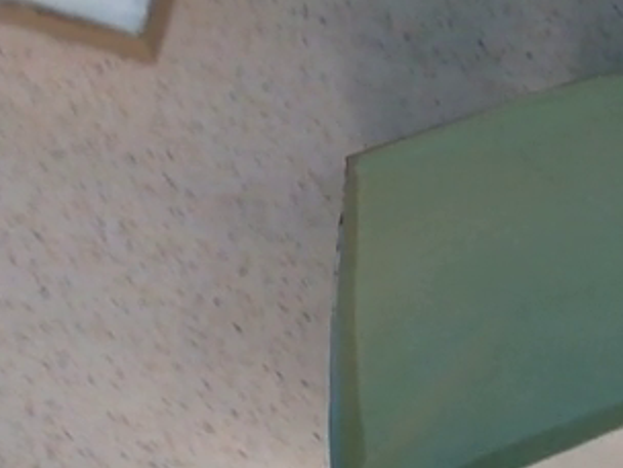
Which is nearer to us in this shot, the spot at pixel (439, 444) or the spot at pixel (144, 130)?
The spot at pixel (439, 444)
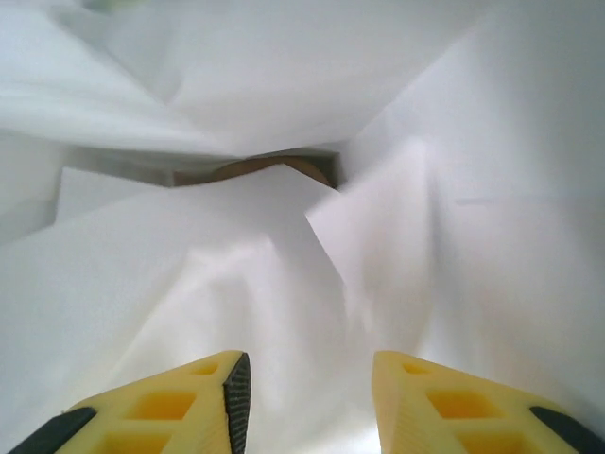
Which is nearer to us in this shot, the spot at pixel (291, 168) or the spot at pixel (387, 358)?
The spot at pixel (387, 358)
